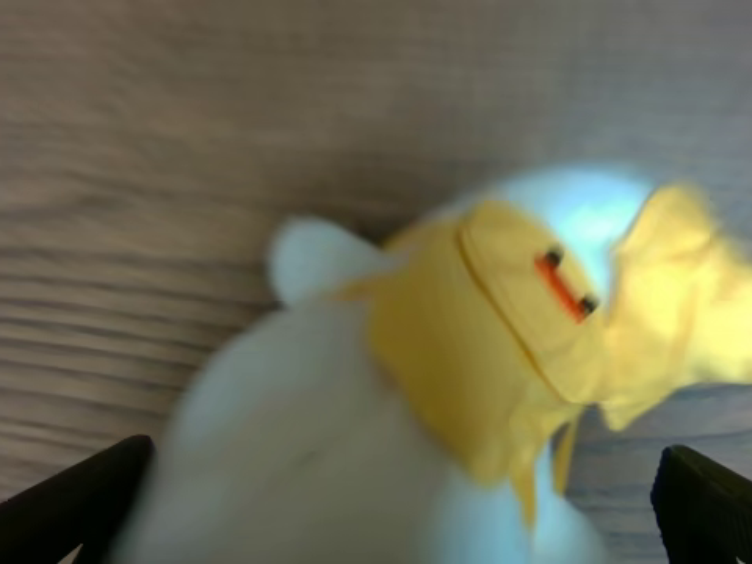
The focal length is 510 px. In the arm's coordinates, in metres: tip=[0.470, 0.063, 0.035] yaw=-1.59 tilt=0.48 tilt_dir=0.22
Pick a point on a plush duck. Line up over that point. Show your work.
Plush duck: at (567, 296)
Where the gripper would land: (405, 463)
Gap right in the image ≈ 0.029 m
Gap up in the image ≈ 0.032 m
Image right, in the arm's axes = (cos(yaw), sin(yaw)) = (cos(-1.59), sin(-1.59)) = (-0.019, -1.000)
Image up, in the arm's axes = (-sin(yaw), cos(yaw)) = (1.000, -0.019)
Move = gap right * image right + gap up * image up = 0.029 * (-0.019, -1.000) + 0.032 * (1.000, -0.019) = (0.031, -0.030) m
New position = tip + move = (0.470, 0.063) + (0.031, -0.030) = (0.501, 0.033) m
Length of the move = sqrt(0.031^2 + (-0.030)^2) = 0.043 m
Lined up already (within 0.02 m)? 0.043 >= 0.02, so no
